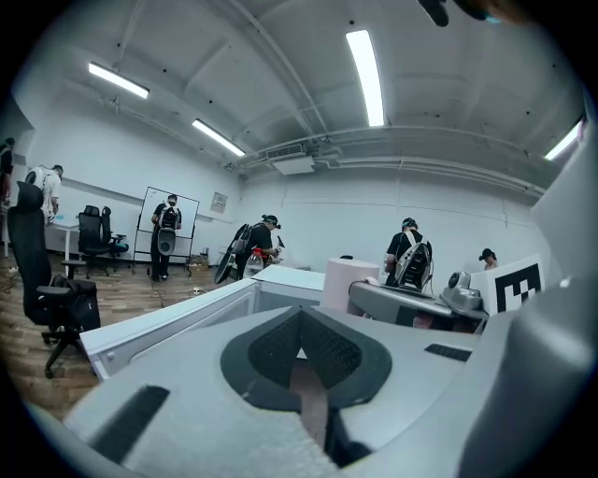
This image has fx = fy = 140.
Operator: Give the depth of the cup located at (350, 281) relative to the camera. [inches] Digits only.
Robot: 6.6
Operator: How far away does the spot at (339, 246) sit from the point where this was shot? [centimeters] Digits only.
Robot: 266.5
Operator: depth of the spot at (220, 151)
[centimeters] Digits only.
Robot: 309.8
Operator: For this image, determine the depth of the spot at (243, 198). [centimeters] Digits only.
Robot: 420.7
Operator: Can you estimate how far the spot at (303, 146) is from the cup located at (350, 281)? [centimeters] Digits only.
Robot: 285.6
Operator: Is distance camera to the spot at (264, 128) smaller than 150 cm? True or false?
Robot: False.
